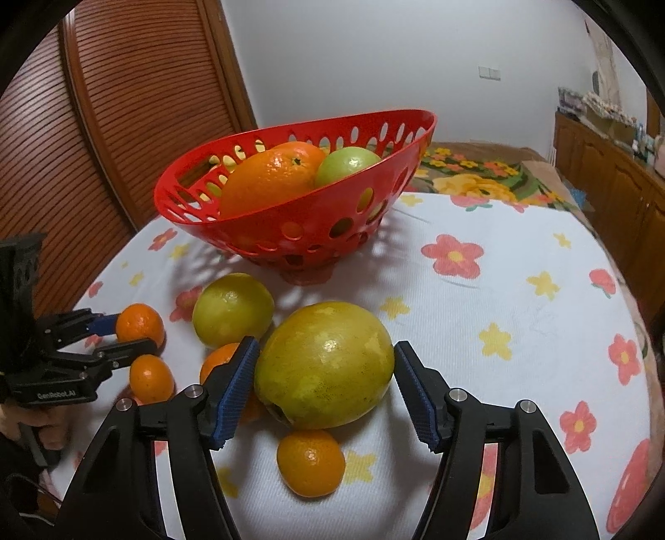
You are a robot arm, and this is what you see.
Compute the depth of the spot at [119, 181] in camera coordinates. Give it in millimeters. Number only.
566
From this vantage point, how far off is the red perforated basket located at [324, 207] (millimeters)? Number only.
122
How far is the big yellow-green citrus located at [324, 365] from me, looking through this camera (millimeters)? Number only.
91
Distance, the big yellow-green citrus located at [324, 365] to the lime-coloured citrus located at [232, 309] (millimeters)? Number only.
74
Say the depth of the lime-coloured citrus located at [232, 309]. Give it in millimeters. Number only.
140
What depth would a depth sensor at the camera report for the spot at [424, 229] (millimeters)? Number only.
223
